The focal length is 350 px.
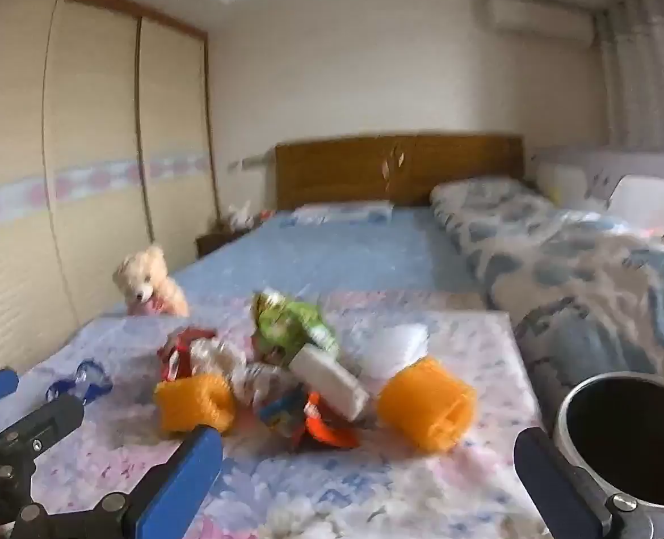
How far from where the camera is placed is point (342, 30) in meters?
2.220

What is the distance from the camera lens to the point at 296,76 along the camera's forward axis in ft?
7.856

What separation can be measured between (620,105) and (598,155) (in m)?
1.086

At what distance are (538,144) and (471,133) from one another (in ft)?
1.574

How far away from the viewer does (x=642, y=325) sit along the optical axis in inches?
14.23

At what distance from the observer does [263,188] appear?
2675 millimetres

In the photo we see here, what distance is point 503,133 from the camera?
2.125 metres

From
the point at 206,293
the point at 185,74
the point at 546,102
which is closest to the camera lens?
the point at 206,293

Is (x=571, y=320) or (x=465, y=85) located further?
(x=465, y=85)

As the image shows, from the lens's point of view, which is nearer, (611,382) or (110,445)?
(611,382)

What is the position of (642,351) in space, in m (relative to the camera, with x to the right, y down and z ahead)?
(0.429, 0.094, 0.333)

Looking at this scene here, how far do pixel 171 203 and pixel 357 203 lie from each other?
1324 mm

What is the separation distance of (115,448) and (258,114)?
2.667m

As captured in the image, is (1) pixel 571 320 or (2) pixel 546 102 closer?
(1) pixel 571 320

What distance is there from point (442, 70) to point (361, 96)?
24.55 inches

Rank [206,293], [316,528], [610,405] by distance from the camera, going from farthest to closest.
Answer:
1. [206,293]
2. [610,405]
3. [316,528]

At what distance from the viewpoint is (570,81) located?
1.886m

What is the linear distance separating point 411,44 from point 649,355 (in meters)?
2.553

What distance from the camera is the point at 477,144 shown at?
85.94 inches

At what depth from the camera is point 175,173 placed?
2.290 m

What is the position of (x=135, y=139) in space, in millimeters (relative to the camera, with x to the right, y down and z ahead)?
(-1263, -876, 1885)

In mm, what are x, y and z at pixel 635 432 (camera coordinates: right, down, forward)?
(346, 170, 252)

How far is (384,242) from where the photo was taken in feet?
5.017
